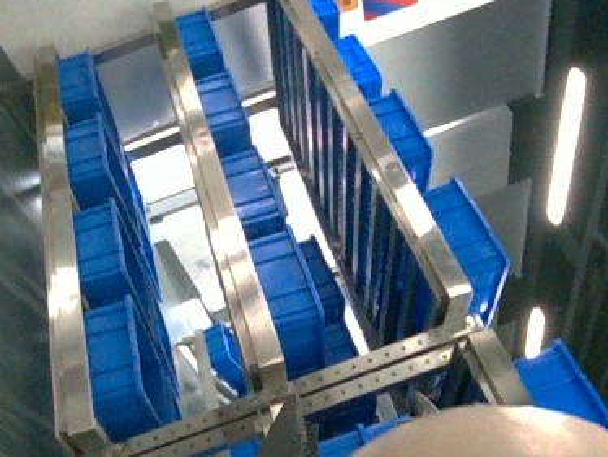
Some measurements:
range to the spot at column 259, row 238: 2.17 m
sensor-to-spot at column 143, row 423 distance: 1.94 m
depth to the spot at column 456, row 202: 2.03 m
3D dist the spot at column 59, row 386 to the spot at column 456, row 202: 1.29 m
